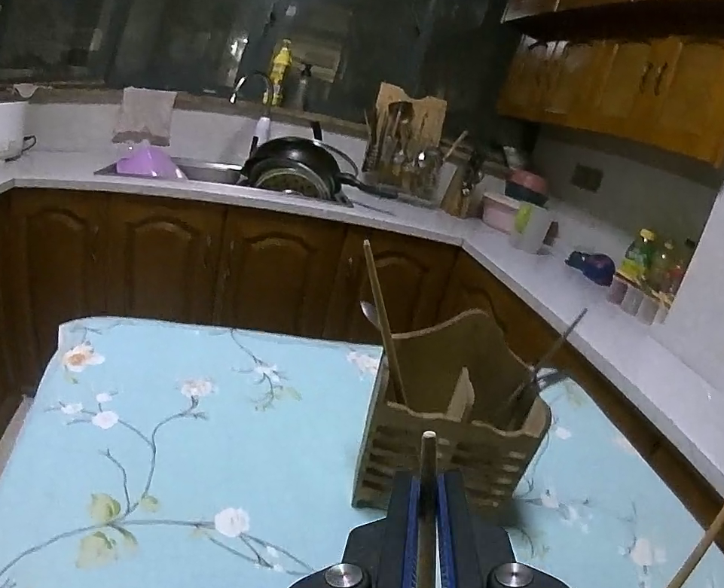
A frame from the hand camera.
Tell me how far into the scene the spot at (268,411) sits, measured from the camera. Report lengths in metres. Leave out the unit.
0.53

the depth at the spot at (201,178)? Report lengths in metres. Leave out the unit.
1.57

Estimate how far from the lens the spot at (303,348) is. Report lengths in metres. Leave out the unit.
0.69

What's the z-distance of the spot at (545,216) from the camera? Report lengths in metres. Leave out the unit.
1.70

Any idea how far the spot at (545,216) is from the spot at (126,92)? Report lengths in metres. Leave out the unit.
1.69

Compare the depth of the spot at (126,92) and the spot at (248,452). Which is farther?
spot at (126,92)

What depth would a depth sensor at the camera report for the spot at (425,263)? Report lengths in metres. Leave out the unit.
1.49

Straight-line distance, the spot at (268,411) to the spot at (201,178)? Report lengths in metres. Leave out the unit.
1.26

